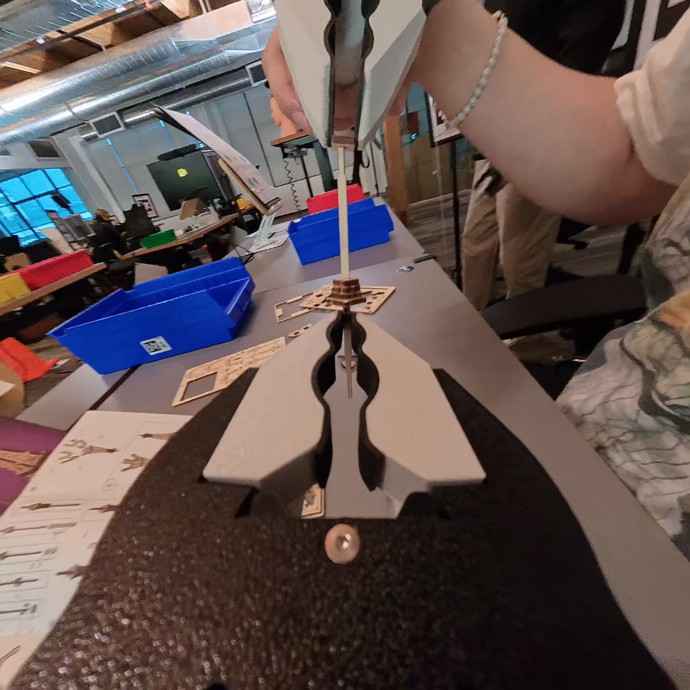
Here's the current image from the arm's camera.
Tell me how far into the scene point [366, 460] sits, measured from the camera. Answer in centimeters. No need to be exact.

7 cm

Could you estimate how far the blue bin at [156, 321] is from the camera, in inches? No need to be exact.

19 in

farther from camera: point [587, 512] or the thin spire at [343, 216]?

point [587, 512]

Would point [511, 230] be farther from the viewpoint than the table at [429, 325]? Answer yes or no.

yes

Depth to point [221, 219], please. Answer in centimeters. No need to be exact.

394 cm

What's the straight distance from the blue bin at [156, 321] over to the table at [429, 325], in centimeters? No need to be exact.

44 cm

